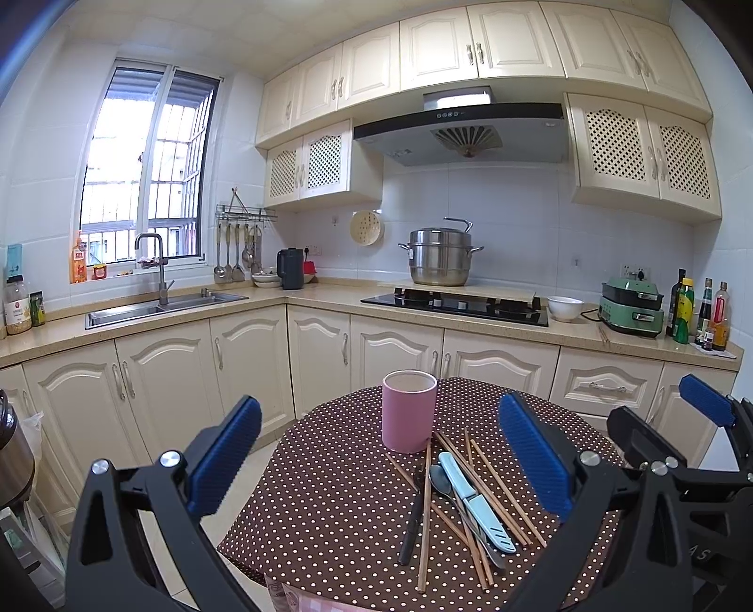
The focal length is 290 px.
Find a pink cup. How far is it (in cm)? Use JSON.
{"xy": [408, 411], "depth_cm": 39.1}
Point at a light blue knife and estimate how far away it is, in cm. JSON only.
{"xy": [476, 504], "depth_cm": 25.7}
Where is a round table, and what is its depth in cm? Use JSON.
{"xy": [330, 509], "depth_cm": 28.4}
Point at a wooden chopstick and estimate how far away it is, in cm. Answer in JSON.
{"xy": [426, 513], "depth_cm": 25.1}
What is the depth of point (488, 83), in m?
0.847
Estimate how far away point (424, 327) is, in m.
1.015
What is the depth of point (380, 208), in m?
1.667
